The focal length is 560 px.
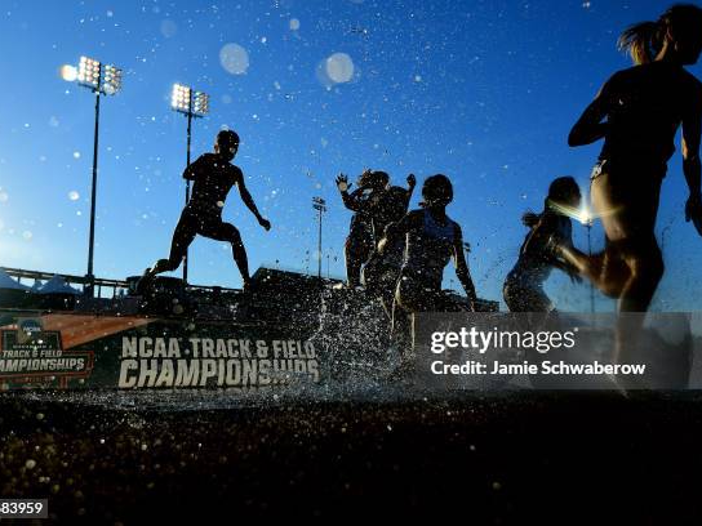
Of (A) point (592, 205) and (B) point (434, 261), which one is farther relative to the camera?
(B) point (434, 261)

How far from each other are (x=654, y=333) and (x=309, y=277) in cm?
2785

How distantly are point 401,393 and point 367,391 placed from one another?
1.80 feet

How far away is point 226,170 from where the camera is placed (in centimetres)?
751

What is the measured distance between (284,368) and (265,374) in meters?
0.31

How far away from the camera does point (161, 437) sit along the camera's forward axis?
2.24 metres

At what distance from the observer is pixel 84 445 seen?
207 centimetres

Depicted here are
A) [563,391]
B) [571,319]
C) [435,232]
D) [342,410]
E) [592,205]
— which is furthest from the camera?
[571,319]

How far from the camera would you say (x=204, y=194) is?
24.2 ft

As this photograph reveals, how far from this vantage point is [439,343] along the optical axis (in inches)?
256

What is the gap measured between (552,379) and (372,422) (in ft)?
14.2

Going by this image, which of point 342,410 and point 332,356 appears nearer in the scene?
point 342,410

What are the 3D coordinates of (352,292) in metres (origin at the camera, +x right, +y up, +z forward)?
(0.03, -0.43, 8.31)

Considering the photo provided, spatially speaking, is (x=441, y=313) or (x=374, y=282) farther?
(x=374, y=282)

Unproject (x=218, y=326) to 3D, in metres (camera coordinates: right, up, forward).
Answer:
(-1.65, -0.80, 6.98)

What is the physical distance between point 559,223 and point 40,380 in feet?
19.6

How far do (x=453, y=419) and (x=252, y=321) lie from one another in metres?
5.09

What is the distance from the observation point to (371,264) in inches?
291

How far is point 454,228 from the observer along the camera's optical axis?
245 inches

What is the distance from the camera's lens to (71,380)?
6.28 meters

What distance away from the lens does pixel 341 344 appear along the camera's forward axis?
804 centimetres

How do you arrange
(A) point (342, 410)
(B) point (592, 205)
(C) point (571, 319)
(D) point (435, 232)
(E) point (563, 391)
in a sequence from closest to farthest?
(A) point (342, 410) < (B) point (592, 205) < (E) point (563, 391) < (D) point (435, 232) < (C) point (571, 319)

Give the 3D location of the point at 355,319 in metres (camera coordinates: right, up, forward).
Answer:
(0.07, -0.82, 8.24)
